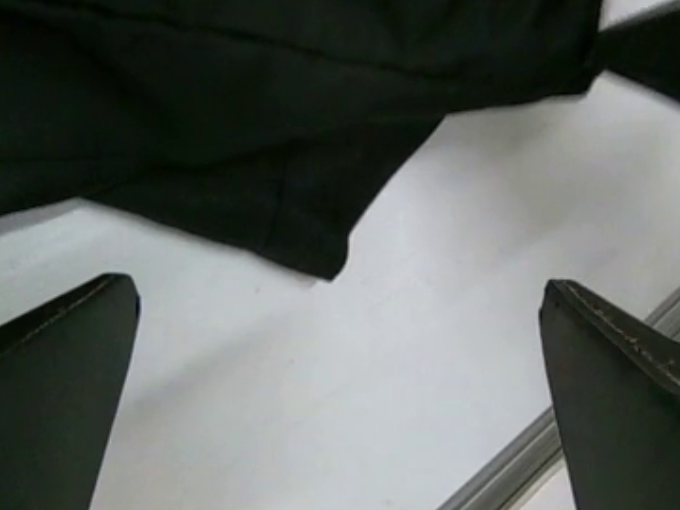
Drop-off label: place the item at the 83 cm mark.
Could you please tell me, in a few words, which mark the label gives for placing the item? The 83 cm mark
side-to-side offset of the rail at x=527, y=459 from fingertips
Give it in cm. Number only. Positive means left. -9.9
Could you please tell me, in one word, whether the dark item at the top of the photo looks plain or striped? Plain
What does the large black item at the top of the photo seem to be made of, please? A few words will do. Fabric or cloth
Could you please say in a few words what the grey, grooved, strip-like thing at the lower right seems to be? A rail or edge trim
depth of the rail at x=527, y=459
Give it in cm. Number only. 42.0
